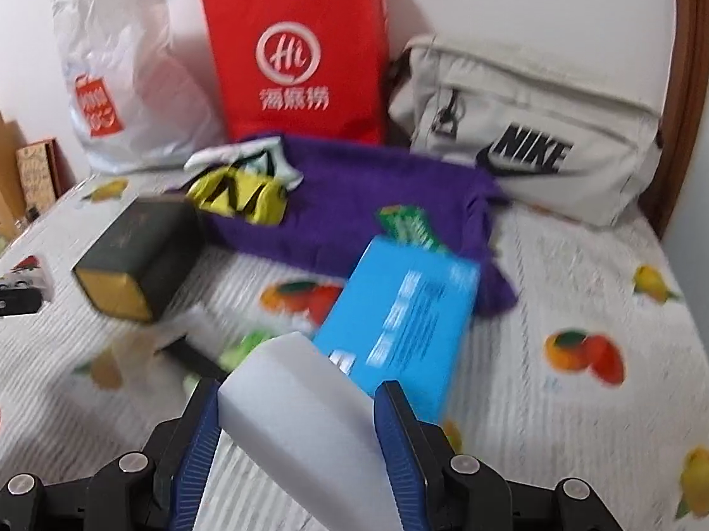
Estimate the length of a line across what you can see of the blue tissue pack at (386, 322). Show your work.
Real size: about 8.5 cm
Endpoints: (333, 307), (461, 344)
Size in pixels = sqrt((461 - 333)^2 + (344 - 307)^2) = 133 px
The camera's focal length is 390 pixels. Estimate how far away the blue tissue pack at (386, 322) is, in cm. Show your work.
Depth = focal length * real size / size in pixels = 390 * 8.5 / 133 = 24.9 cm
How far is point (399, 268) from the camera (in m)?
0.268
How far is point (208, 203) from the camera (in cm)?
41.1
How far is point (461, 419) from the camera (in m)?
0.240
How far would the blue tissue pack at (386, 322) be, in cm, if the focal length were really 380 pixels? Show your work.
Depth = focal length * real size / size in pixels = 380 * 8.5 / 133 = 24.3 cm
